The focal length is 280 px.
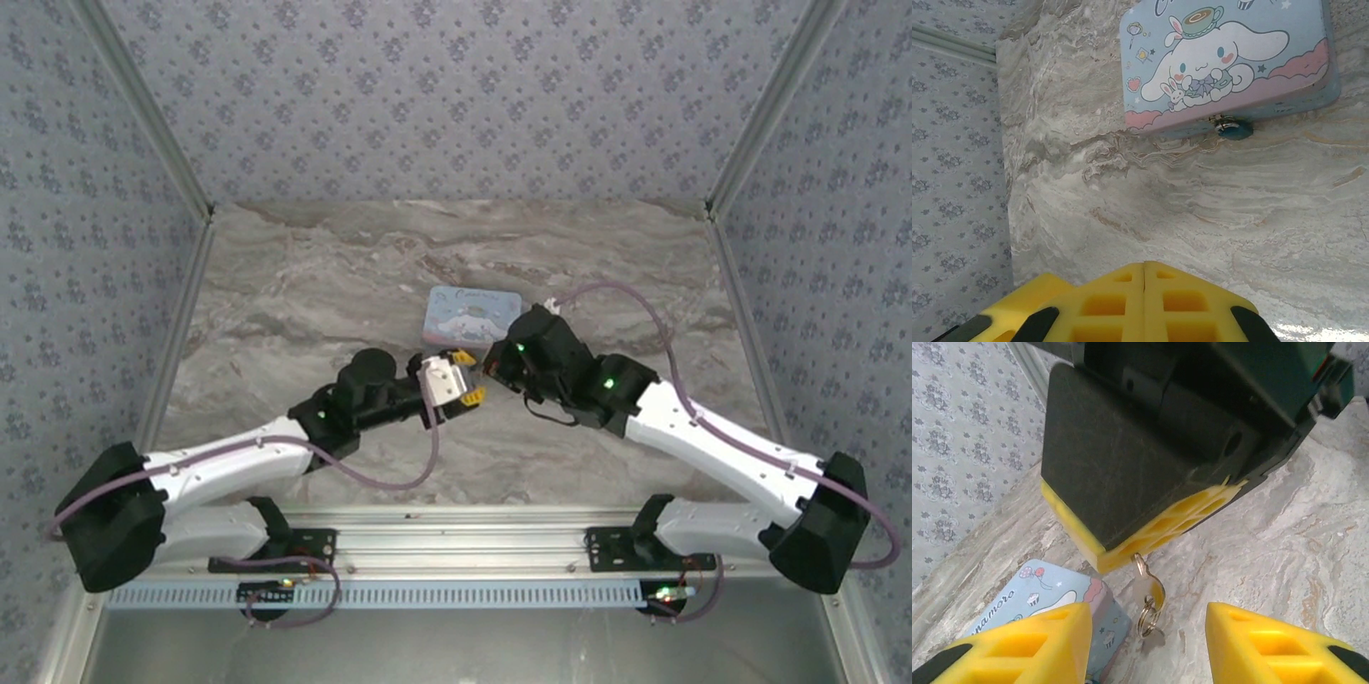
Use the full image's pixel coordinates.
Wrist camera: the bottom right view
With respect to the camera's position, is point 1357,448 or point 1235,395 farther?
point 1357,448

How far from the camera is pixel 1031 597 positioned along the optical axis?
28.2 centimetres

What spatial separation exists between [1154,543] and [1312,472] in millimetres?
369

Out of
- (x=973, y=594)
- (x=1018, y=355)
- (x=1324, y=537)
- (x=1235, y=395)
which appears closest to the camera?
(x=1235, y=395)

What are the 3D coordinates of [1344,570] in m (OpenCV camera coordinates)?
(0.203, 0.057, 0.273)

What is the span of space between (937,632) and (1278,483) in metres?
0.526

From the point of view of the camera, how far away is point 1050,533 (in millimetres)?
483

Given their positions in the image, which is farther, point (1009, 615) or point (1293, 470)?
point (1293, 470)

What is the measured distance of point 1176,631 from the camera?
287 millimetres

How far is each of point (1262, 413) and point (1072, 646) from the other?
81mm

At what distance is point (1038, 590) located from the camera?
286 mm

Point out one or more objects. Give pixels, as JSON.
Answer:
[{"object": "small silver key", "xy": [1147, 586]}]

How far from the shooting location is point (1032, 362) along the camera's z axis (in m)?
0.645

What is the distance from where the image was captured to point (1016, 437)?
0.700 m

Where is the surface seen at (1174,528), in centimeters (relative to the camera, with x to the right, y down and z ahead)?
(1.2, 0.5, 9.3)

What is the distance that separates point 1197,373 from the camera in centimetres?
6.2

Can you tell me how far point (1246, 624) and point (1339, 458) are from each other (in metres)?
0.407

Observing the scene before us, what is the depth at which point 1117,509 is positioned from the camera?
0.074 metres
